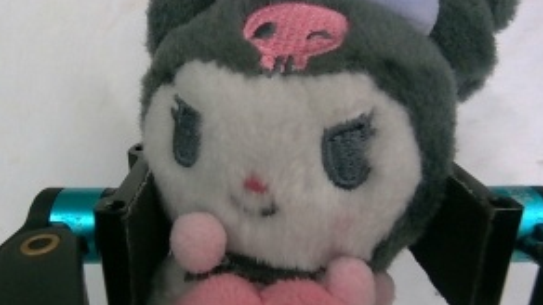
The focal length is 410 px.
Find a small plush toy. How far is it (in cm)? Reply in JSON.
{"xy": [324, 54], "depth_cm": 6.3}
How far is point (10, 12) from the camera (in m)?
0.198
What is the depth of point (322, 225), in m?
0.064
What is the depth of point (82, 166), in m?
0.162
